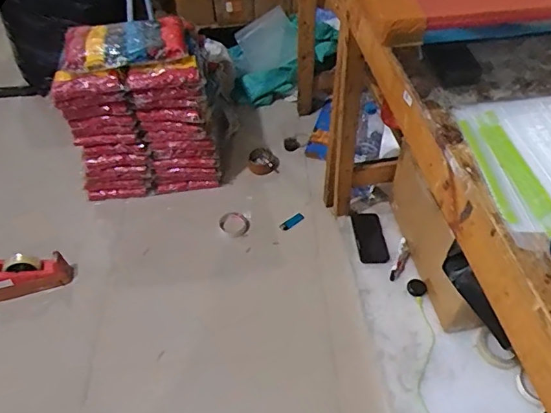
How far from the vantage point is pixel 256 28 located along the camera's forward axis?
191.3 centimetres

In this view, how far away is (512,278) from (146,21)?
1.10m

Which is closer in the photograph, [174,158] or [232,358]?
[232,358]

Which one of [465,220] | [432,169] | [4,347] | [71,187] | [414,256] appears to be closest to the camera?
[465,220]

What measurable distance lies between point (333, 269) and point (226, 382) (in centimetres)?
39.4

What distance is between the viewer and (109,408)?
1148mm

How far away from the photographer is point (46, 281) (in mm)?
1274

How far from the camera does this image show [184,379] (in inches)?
46.62

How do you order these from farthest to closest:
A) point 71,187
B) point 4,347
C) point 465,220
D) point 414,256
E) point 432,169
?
1. point 71,187
2. point 414,256
3. point 4,347
4. point 432,169
5. point 465,220

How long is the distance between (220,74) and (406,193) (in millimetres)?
705

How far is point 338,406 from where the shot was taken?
44.45 inches

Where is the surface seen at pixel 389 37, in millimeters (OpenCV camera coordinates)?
(127, -188, 542)

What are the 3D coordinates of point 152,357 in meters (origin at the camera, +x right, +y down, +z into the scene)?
(-0.299, 0.365, 1.195)

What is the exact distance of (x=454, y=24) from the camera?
55.3cm

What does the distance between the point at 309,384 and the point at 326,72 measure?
3.408 ft

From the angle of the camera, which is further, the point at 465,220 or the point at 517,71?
the point at 517,71

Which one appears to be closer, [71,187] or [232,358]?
[232,358]

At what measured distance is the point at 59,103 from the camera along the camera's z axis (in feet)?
3.95

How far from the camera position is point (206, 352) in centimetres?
119.7

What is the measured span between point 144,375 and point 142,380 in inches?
0.48

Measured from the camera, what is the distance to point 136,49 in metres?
1.21

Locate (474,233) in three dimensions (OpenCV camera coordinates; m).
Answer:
(0.251, 0.034, 0.615)

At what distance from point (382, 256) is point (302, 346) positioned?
330mm
